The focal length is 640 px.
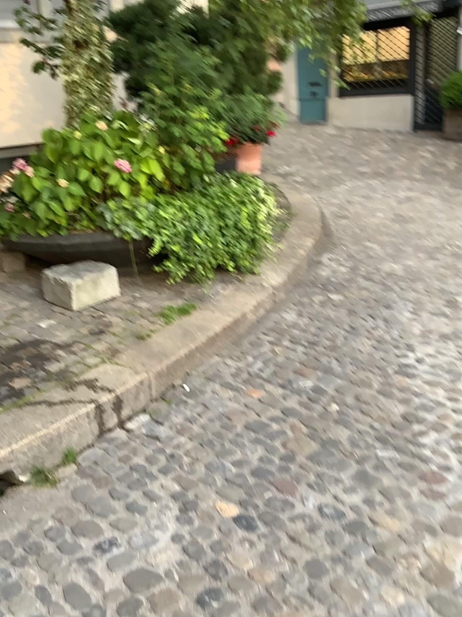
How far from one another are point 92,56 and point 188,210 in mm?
1554

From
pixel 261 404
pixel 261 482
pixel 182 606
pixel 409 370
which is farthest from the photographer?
pixel 409 370

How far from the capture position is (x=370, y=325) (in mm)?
3997

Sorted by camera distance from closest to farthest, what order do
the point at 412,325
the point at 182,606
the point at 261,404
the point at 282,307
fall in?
the point at 182,606
the point at 261,404
the point at 412,325
the point at 282,307

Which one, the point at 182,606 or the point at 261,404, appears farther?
the point at 261,404

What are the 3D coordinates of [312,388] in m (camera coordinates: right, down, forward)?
(0.41, 0.40, 3.27)

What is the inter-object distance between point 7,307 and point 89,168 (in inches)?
41.4

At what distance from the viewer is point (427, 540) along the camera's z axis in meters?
2.19

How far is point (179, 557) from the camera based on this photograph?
2168 mm

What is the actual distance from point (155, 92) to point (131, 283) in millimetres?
1297

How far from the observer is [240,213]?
4.56 m

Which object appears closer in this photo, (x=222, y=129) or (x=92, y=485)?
(x=92, y=485)

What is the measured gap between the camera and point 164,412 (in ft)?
10.4

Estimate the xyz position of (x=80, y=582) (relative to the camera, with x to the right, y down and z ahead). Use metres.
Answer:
(-0.49, 0.88, 2.10)

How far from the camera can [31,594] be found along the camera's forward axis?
6.78 ft

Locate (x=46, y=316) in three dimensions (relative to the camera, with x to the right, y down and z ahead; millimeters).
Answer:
(-1150, 49, 4015)

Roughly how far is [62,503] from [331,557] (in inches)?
41.9

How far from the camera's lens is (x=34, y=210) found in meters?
4.16

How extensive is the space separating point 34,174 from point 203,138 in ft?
3.76

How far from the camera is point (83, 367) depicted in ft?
11.1

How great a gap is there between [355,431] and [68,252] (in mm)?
2719

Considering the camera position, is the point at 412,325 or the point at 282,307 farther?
the point at 282,307

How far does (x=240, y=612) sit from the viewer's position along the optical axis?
6.32ft
